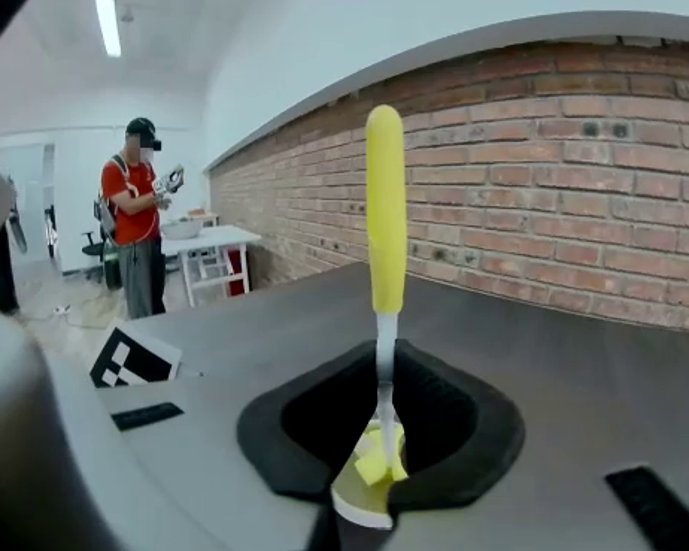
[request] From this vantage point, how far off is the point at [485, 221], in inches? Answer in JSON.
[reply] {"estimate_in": 19.6}
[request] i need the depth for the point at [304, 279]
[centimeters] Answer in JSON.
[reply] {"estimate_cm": 72.1}
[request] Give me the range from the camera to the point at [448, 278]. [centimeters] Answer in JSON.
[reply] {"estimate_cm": 62.9}
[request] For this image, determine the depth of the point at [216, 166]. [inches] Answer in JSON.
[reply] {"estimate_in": 104.6}
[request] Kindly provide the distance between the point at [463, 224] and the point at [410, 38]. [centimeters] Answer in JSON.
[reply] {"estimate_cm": 54.0}
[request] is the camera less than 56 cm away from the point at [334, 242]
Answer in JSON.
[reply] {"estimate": false}
